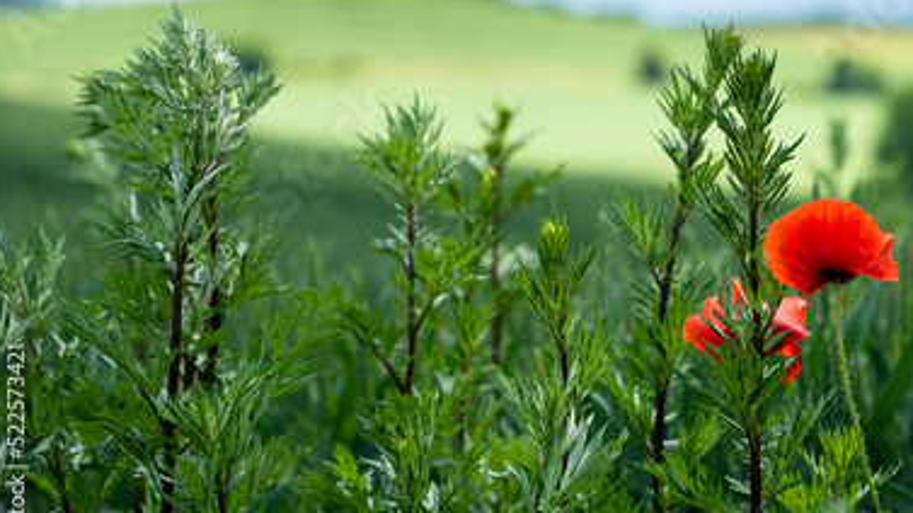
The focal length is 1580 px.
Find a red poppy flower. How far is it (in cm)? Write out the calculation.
Location: (829, 245)
Opposite edges: (766, 245), (889, 248)
Span in the image = √((889 - 766)² + (248 - 245)²) = 123 px
Real span ≈ 6.9 cm
Distance = focal length · real span / span in the image = 1580 · 6.9 / 123 = 88.6 cm
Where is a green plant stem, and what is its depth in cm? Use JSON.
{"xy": [165, 424], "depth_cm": 86.4}
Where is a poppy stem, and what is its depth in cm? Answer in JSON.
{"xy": [851, 395], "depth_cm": 81.0}
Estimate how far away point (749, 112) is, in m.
0.808
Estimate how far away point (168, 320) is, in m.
0.862
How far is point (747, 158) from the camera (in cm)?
81.3
